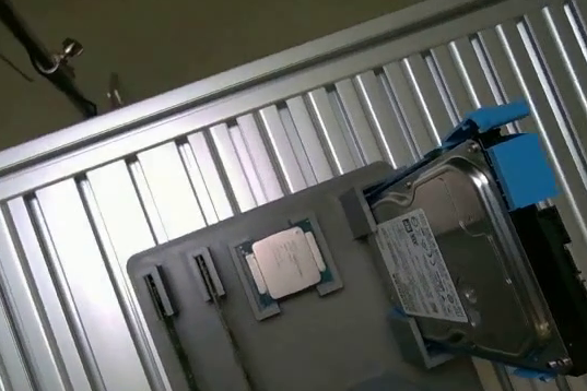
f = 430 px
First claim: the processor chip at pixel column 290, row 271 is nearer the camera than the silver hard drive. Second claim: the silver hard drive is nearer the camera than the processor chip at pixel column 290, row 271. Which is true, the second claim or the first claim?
the second claim
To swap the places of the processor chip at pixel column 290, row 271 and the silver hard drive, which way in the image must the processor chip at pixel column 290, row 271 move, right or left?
right
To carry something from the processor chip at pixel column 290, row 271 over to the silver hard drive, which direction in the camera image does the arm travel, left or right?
right
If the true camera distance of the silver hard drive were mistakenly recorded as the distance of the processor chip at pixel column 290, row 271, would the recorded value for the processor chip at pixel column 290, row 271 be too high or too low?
too low
